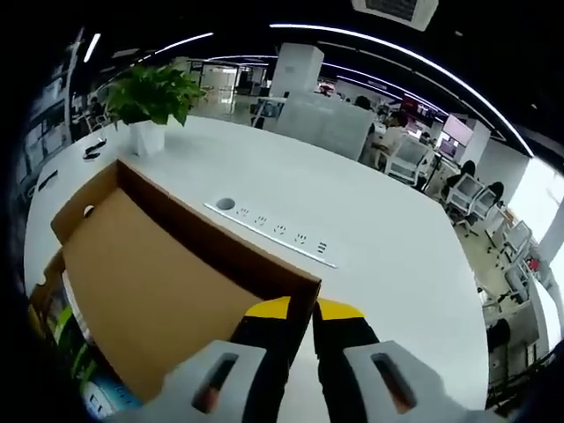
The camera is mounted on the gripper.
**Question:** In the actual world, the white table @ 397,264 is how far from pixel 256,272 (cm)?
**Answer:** Somewhere around 33.2 cm.

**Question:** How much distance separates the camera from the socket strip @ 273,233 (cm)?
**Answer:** It's roughly 33.9 cm from the lens.

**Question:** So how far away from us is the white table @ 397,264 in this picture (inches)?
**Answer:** Somewhere near 13.5 in.

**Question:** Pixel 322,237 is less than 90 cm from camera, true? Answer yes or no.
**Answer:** yes

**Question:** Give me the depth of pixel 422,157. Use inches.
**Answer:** Close to 75.4 in.

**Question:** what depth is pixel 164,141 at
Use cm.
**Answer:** About 53.1 cm.

